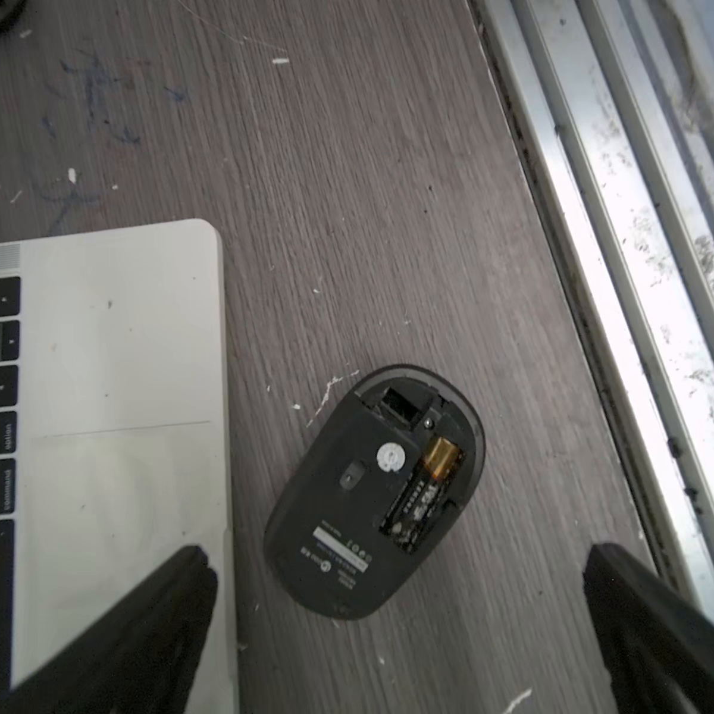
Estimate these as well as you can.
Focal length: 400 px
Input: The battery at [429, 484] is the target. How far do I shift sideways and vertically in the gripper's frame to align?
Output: Right by 0.6 inches / down by 0.9 inches
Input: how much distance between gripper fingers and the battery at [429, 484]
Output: 2.1 inches
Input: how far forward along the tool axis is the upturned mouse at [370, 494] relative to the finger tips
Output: 1.8 inches
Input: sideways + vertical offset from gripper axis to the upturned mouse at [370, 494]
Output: Left by 0.3 inches / down by 0.9 inches
